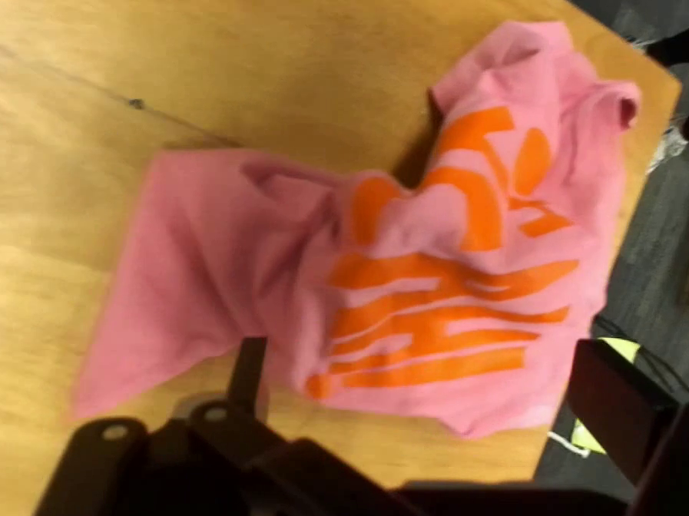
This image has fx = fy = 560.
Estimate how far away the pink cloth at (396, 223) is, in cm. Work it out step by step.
True size ≈ 22.6 cm
Opposite edges: (136, 209), (613, 235)
Size in the image = √((613 − 136)² + (235 − 209)²) = 478 px
Depth = focal length × true size ÷ size in the image = 560 × 22.6 ÷ 478 = 26.5 cm
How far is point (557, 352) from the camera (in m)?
0.285
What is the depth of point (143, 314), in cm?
25.1
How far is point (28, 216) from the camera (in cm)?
23.8
